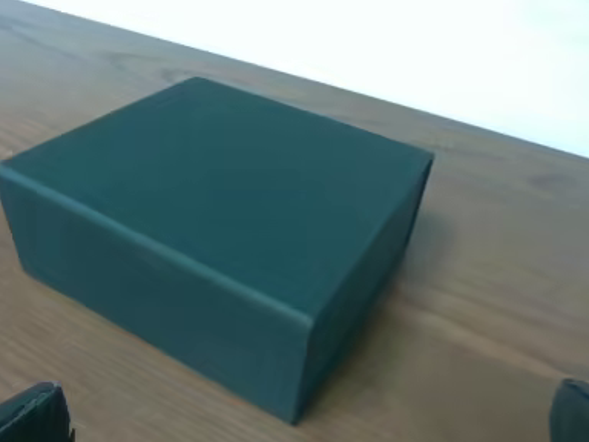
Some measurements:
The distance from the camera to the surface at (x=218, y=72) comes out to 63.9 centimeters.
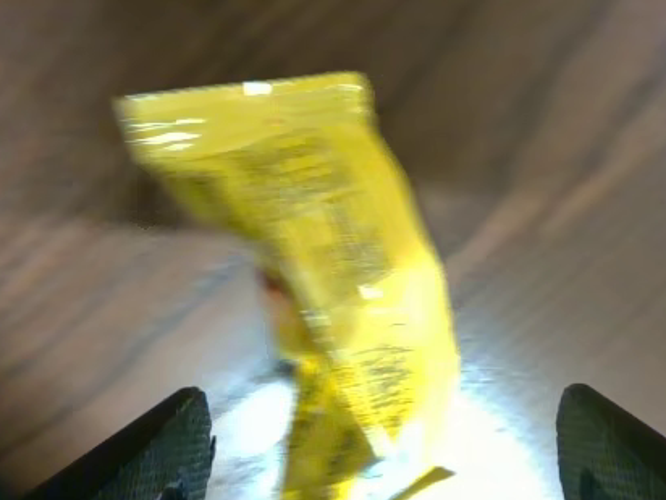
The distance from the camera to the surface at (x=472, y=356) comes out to 14.7 centimeters.
